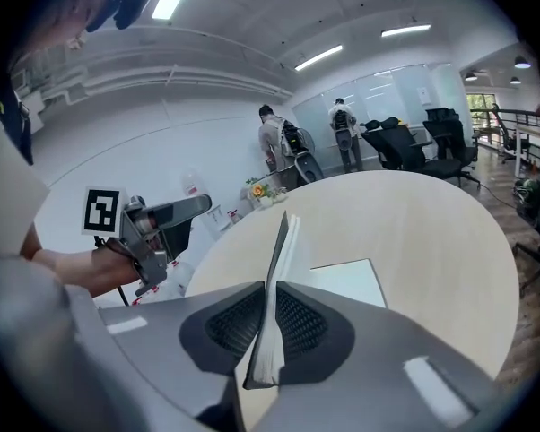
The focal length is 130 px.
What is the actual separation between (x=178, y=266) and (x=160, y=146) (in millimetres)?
1634

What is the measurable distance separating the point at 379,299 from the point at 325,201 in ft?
1.434

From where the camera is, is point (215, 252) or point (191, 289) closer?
point (191, 289)

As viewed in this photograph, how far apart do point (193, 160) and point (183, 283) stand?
1.712 metres

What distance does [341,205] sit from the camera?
17.71 inches

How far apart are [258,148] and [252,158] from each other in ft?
1.181

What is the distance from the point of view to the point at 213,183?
6.813 ft

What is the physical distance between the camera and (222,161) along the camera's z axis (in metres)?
2.221

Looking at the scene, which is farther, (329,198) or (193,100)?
(193,100)

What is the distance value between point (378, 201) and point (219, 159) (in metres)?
2.380

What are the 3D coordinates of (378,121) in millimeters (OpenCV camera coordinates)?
(1348, -1192, 1200)

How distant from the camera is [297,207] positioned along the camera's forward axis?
601mm

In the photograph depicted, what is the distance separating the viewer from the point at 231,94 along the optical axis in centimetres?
236.9

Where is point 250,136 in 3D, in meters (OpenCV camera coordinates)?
(-0.430, -1.744, 2.707)

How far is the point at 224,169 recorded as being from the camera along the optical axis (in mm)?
2239

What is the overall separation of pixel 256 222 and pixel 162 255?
19.21 inches

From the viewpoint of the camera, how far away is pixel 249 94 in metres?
2.765

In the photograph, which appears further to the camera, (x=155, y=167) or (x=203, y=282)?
(x=155, y=167)

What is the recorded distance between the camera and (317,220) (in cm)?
43.4

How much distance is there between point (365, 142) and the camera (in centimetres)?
316.5

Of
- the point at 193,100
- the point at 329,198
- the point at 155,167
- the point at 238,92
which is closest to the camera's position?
the point at 329,198

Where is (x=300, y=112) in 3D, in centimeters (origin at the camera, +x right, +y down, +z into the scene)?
(96.5, -338.9, 371.5)

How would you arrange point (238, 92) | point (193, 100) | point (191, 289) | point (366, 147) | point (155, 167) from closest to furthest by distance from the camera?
1. point (191, 289)
2. point (155, 167)
3. point (193, 100)
4. point (238, 92)
5. point (366, 147)
